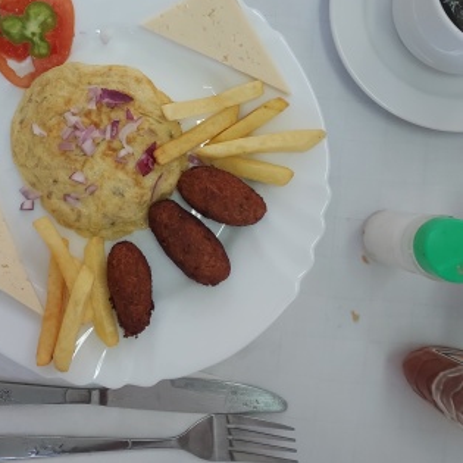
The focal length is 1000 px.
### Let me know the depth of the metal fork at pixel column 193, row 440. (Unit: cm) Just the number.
60.6

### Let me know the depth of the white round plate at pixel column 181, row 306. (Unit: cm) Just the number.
59.3

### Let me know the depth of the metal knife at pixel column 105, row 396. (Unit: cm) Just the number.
61.1

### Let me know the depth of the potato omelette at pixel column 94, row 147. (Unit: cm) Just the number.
60.9

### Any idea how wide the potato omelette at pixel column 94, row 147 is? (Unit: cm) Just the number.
10.9

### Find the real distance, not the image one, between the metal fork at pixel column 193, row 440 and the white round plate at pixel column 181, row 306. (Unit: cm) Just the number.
8.5

